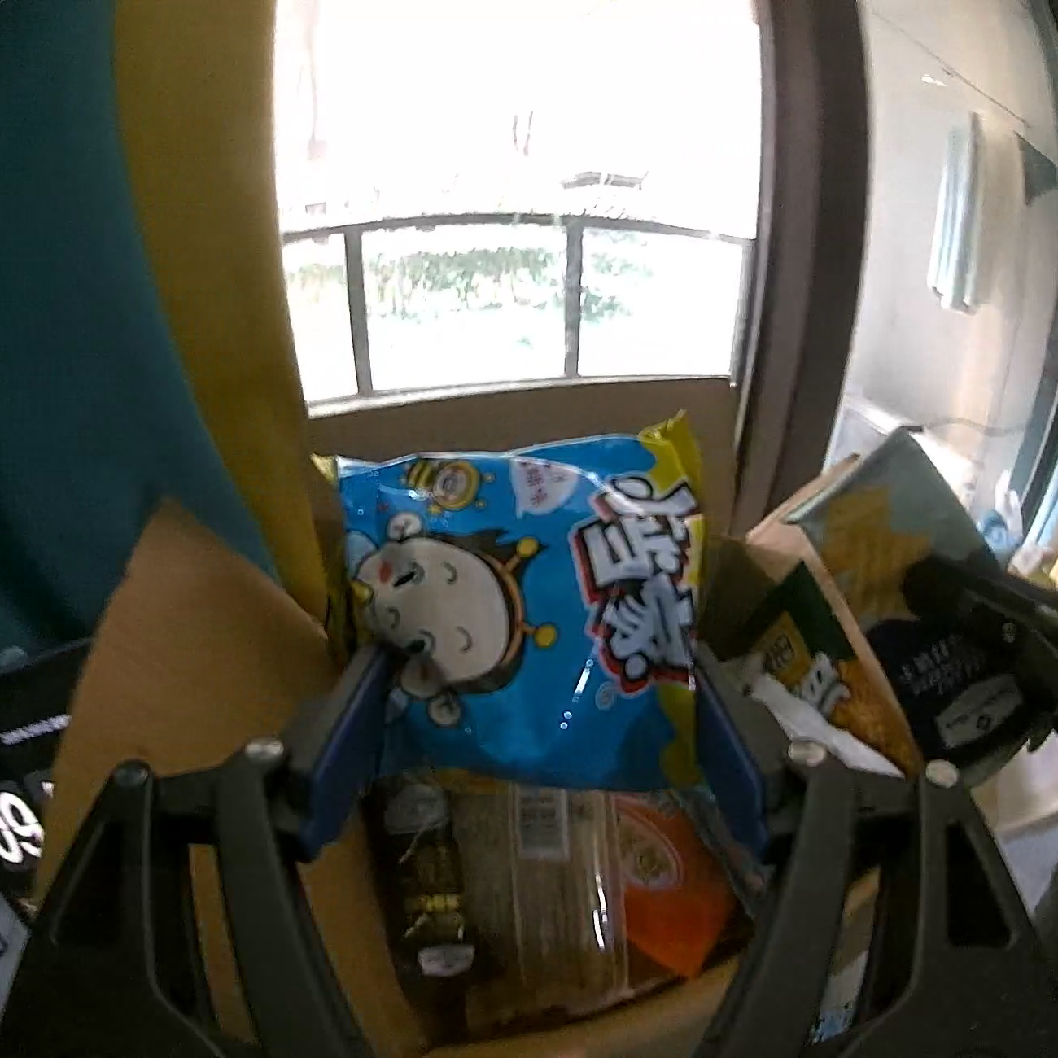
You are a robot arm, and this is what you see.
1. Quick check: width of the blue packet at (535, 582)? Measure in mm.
77
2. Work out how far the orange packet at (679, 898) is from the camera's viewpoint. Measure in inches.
7.3
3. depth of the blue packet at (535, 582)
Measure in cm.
10.9
